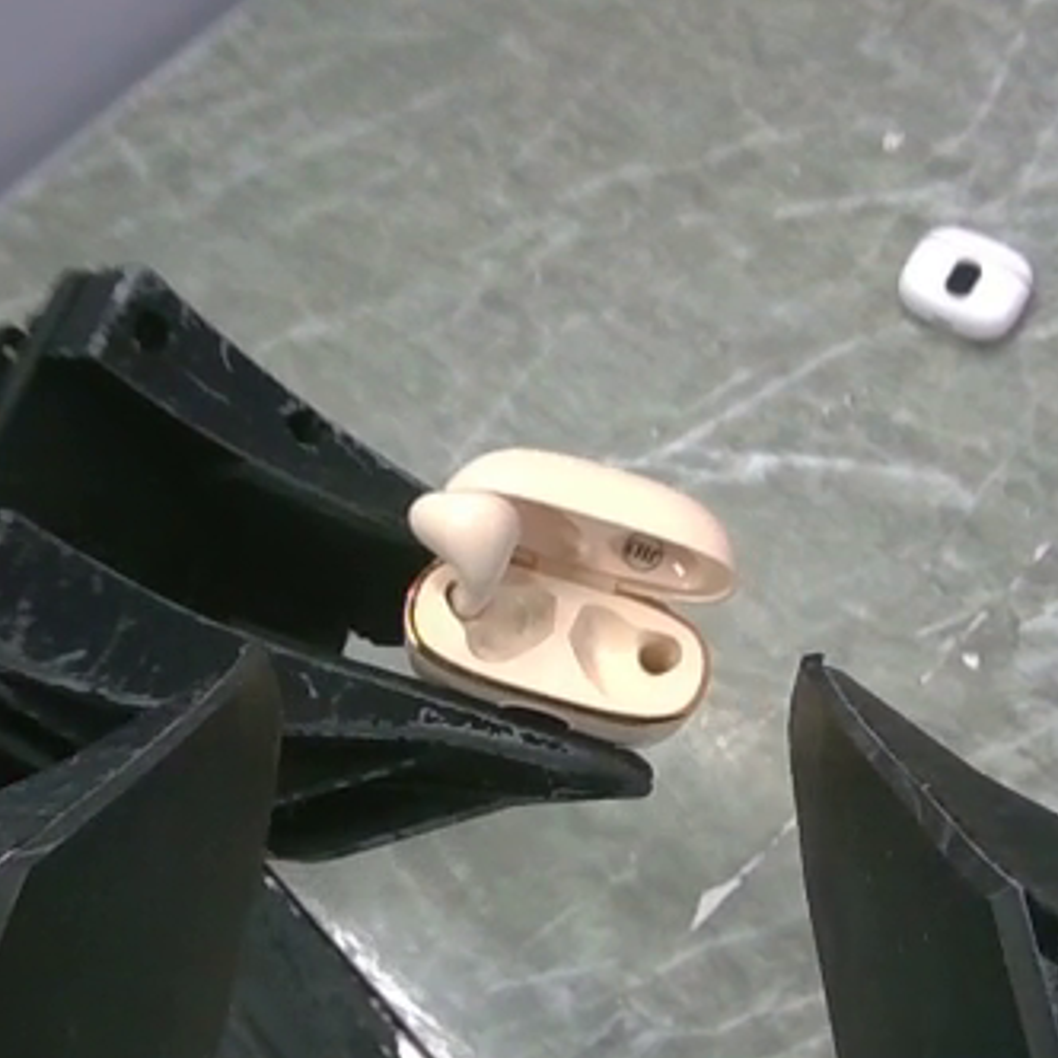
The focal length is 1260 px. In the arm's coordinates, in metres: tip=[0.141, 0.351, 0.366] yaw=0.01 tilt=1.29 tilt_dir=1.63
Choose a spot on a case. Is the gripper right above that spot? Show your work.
Case: at (581, 623)
Going straight down, the gripper lands at: (710, 963)
Gap right in the image ≈ -0.004 m
Gap up in the image ≈ 0.031 m
Image right, in the arm's axes = (cos(yaw), sin(yaw)) = (cos(0.01), sin(0.01)) = (1.000, 0.010)
Image up, in the arm's axes = (-sin(yaw), cos(yaw)) = (-0.010, 1.000)
Move = gap right × image right + gap up × image up = -0.004 × (1.000, 0.010) + 0.031 × (-0.010, 1.000) = (-0.004, 0.031) m
New position = tip + move = (0.141, 0.351) + (-0.004, 0.031) = (0.137, 0.382) m
Distance to move = √((-0.004)² + 0.031²) = 0.031 m
Lined up (within 0.02 m)? 0.031 ≥ 0.02, so no
